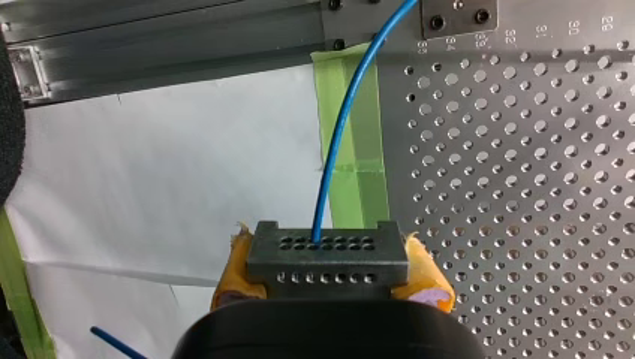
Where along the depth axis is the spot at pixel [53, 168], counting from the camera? approximately 46.3 cm
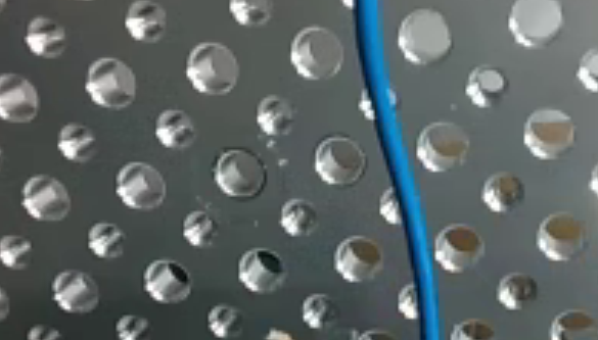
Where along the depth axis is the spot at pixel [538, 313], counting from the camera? approximately 17.4 cm
